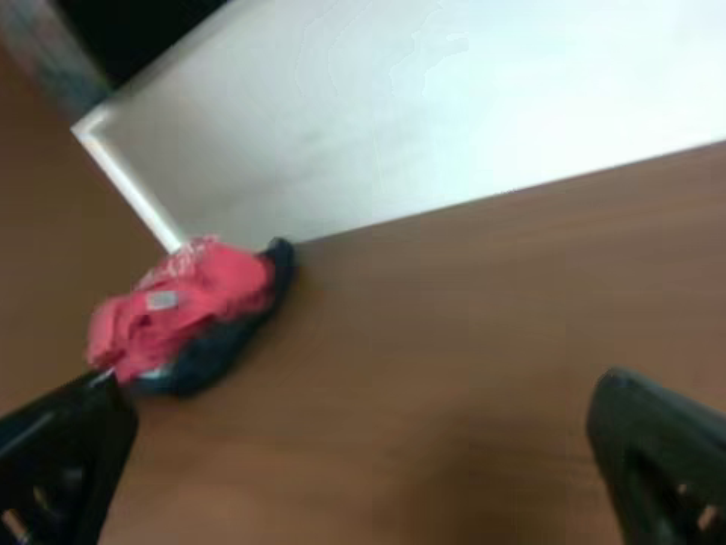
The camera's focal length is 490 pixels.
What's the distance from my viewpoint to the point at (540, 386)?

373 mm

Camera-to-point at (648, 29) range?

487 mm

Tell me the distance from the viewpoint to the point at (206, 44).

757 mm

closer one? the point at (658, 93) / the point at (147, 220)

the point at (658, 93)

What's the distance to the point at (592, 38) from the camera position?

514 mm

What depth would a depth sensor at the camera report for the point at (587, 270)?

452 mm

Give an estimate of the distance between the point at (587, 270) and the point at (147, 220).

966 mm

